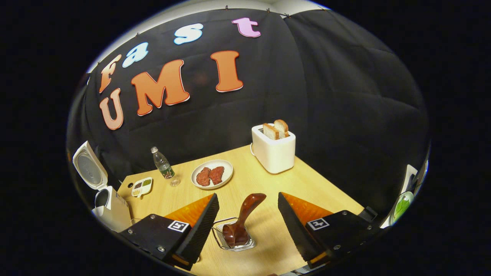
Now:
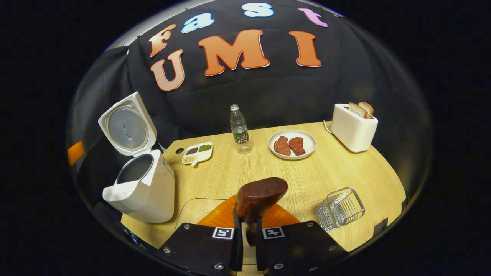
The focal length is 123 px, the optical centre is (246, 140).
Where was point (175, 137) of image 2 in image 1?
[129, 172]
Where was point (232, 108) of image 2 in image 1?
[153, 150]
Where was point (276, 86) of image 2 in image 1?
[198, 117]
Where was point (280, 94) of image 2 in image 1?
[203, 125]
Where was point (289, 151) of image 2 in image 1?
[208, 182]
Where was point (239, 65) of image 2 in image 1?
[163, 103]
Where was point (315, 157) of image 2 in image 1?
[232, 184]
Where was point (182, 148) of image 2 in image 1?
[132, 183]
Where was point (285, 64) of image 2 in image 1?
[206, 93]
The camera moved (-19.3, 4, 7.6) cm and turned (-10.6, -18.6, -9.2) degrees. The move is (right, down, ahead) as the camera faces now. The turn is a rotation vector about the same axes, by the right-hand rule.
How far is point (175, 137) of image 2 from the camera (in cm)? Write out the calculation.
In image 1: (129, 172)
Lens distortion: too large to triangulate
Depth ≈ 93.0 cm
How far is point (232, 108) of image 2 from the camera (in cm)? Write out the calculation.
In image 1: (153, 150)
Lens distortion: too large to triangulate
Depth ≈ 44.4 cm
